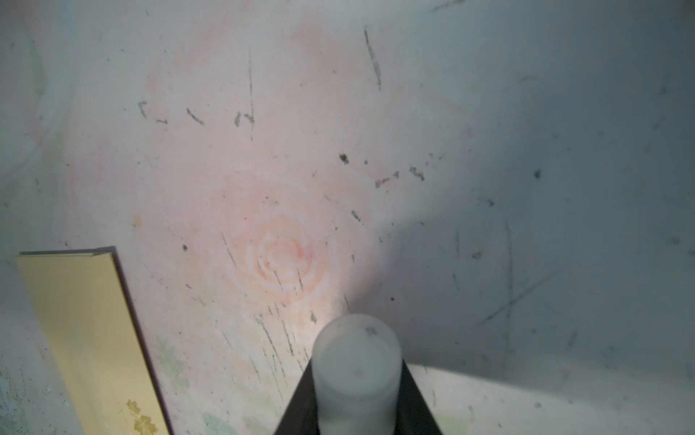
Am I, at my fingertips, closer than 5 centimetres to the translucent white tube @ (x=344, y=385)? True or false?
True
